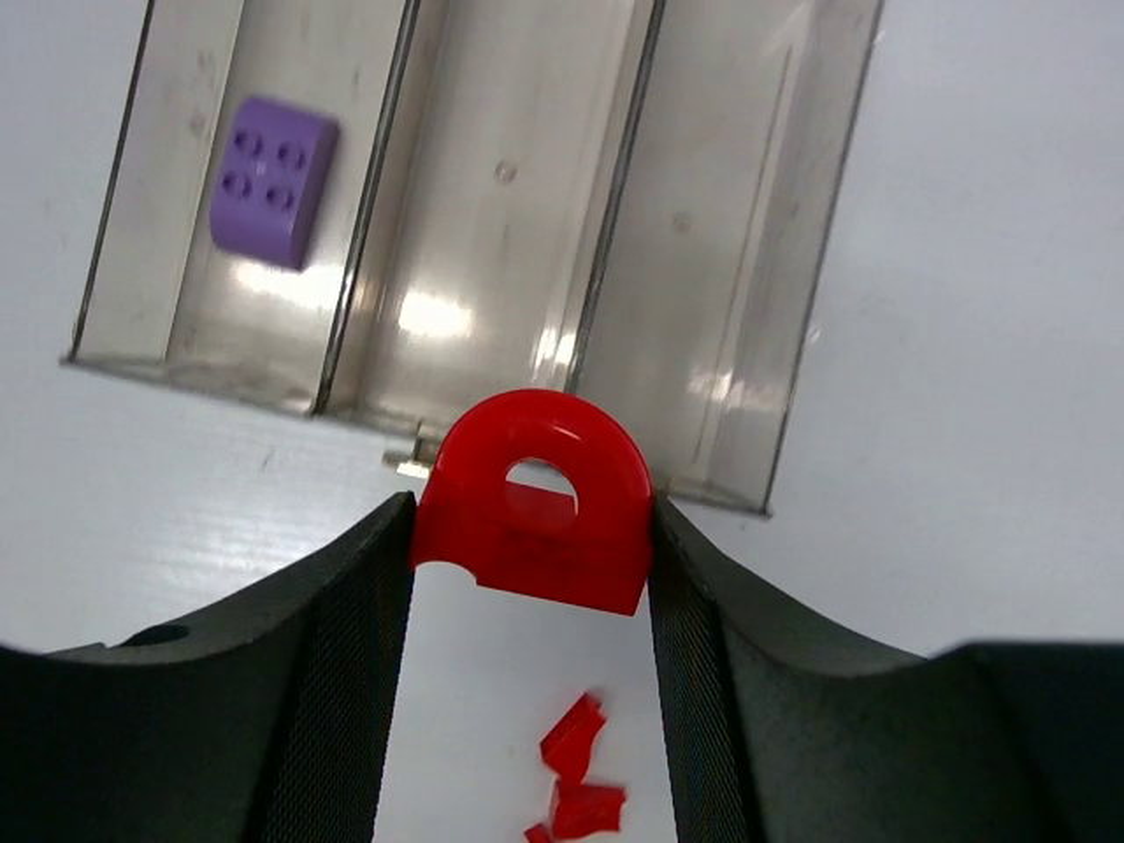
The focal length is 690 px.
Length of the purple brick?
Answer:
approximately 58 millimeters
